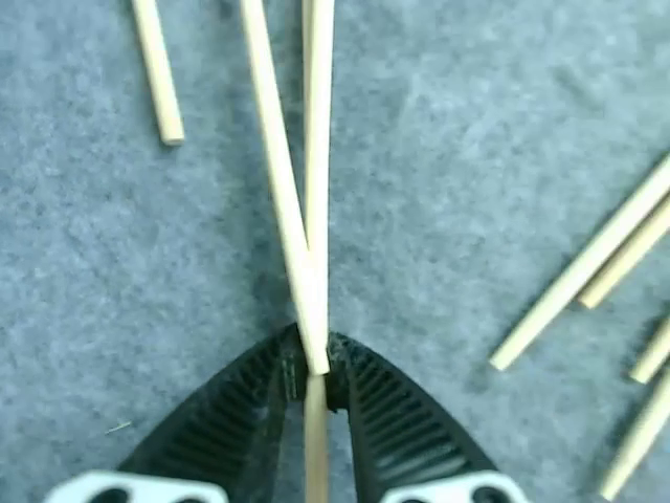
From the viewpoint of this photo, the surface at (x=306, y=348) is 11.3 centimetres away.
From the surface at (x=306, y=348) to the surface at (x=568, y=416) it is 7.7 centimetres.
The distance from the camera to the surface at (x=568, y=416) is 13.1 centimetres.
